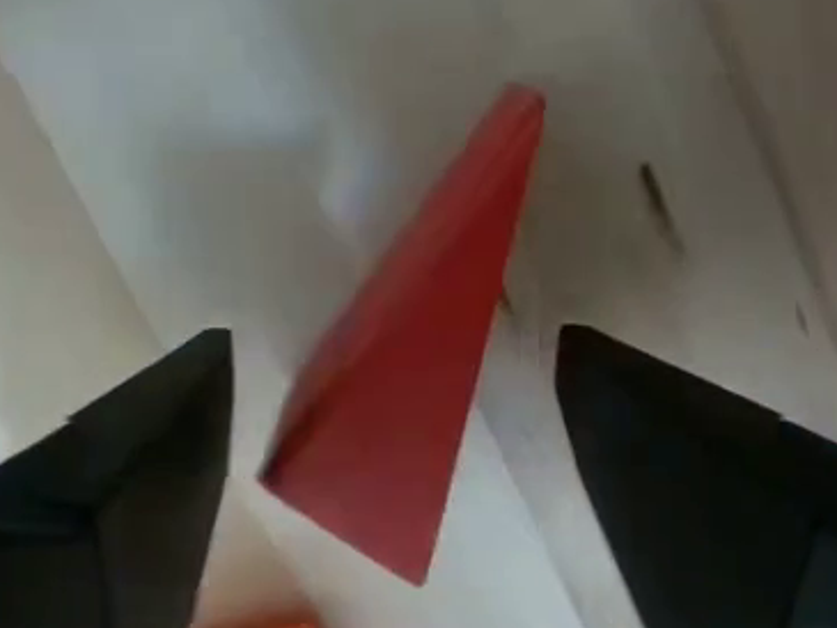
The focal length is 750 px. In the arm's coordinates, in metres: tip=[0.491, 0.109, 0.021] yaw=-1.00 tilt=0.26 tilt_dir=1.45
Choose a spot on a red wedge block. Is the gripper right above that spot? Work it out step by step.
Red wedge block: at (416, 356)
Going straight down, the gripper lands at: (394, 365)
Offset right in the image ≈ 0.005 m
Offset up in the image ≈ 0.009 m
Image right, in the arm's axes = (cos(yaw), sin(yaw)) = (cos(-1.00), sin(-1.00)) = (0.540, -0.841)
Image up, in the arm's axes = (-sin(yaw), cos(yaw)) = (0.841, 0.540)
Move = offset right × image right + offset up × image up = 0.005 × (0.540, -0.841) + 0.009 × (0.841, 0.540) = (0.010, 0.001) m
New position = tip + move = (0.491, 0.109) + (0.010, 0.001) = (0.501, 0.110) m
Distance to move = √(0.010² + 0.001²) = 0.010 m
Lined up (within 0.02 m)? 0.010 < 0.02, so yes
